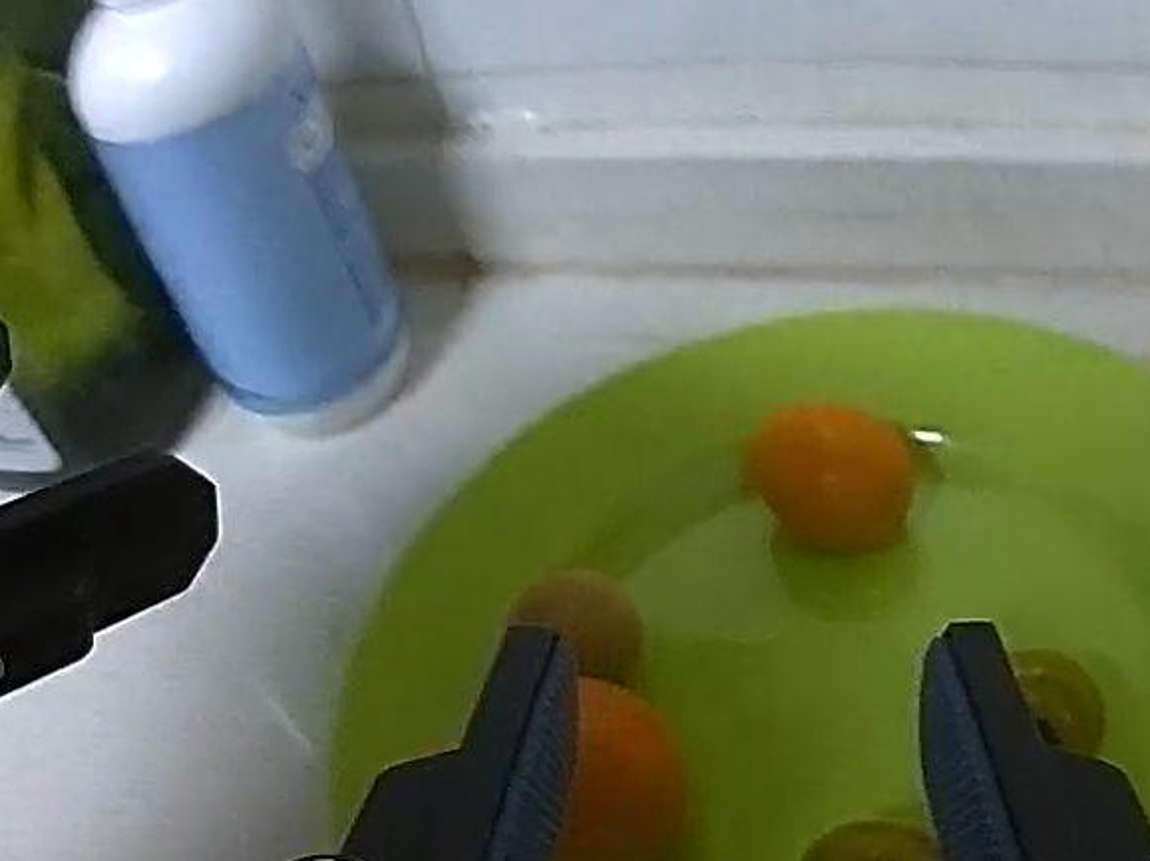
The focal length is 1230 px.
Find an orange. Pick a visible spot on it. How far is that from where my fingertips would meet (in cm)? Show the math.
Where the fingertips would meet: at (756, 664), depth ≈ 12.9 cm
Orange: at (834, 472), depth ≈ 26.6 cm
Forward = object depth − fingertip depth = 26.6 − 12.9 = 13.7 cm
Right of the fingertips ≈ 1.8 cm
Down from the fingertips ≈ -0.5 cm
Total distance = √(forward² + right² + down²) = √(13.7² + 1.8² + (-0.5)²) = 13.8 cm
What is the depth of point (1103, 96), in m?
0.316
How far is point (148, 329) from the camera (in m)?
0.326
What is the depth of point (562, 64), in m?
0.345
